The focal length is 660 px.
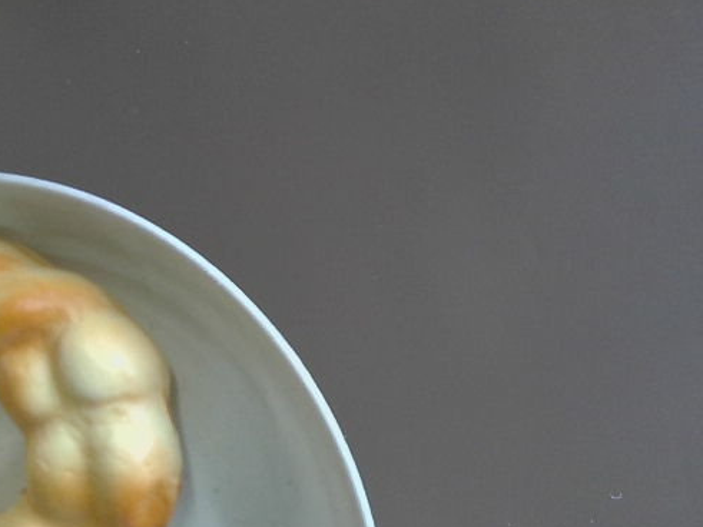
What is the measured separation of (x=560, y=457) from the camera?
323 mm

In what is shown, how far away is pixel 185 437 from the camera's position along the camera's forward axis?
19.8cm

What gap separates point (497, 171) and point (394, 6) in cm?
9.2

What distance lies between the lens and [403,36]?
1.046 feet

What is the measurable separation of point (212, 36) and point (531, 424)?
0.248 meters

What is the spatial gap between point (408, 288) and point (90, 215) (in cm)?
17.3

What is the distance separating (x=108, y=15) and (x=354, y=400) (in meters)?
0.233

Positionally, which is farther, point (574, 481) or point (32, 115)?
point (32, 115)

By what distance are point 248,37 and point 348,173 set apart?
3.29 inches

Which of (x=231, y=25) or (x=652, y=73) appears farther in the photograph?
(x=231, y=25)

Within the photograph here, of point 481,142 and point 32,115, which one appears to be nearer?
point 481,142

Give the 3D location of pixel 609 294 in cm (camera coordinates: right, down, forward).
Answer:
(12.1, 1.5, 31.4)

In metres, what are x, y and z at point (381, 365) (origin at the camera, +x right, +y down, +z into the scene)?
(0.015, 0.052, 0.332)

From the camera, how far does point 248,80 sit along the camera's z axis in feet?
1.086

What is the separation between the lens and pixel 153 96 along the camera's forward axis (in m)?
0.338

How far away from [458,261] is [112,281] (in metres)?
0.176

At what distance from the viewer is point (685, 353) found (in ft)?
1.020

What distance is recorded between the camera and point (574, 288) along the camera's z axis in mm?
316

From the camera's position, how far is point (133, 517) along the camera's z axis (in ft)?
0.591

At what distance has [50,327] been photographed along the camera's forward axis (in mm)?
180

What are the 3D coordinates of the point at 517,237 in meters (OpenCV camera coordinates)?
(0.079, -0.013, 0.319)
